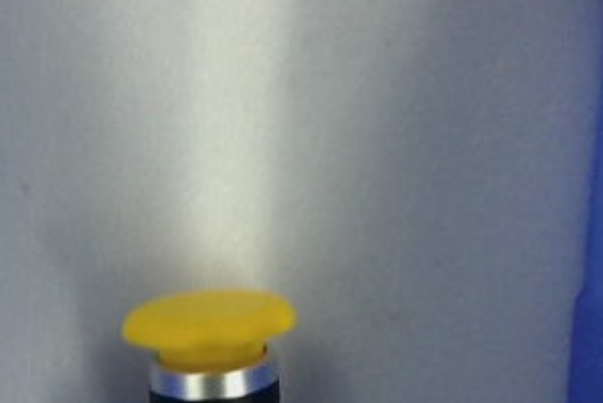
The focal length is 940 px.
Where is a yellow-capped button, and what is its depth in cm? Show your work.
Pixel: (215, 331)
Endpoints: (124, 331), (288, 331)
Size in pixels = 288 − 124 = 164 px
Physical size ≈ 3.8 cm
Distance = focal length × physical size / size in pixels = 940 × 3.8 / 164 = 21.8 cm
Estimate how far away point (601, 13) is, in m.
0.233
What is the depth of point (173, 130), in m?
0.229
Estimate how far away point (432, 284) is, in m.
0.235
